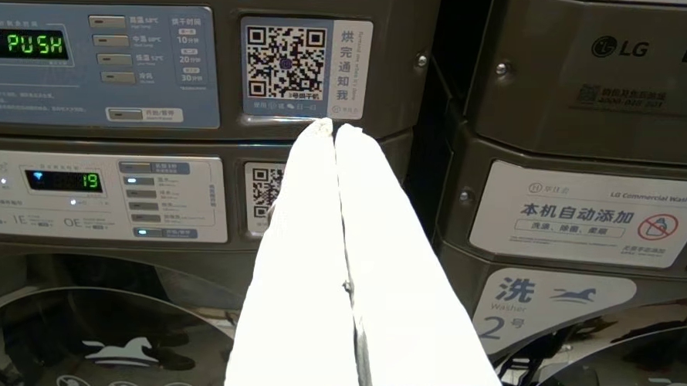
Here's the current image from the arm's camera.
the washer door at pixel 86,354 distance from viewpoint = 64.9cm
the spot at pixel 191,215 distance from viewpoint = 47.7cm
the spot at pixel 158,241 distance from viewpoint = 49.6cm
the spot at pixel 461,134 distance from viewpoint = 48.3cm
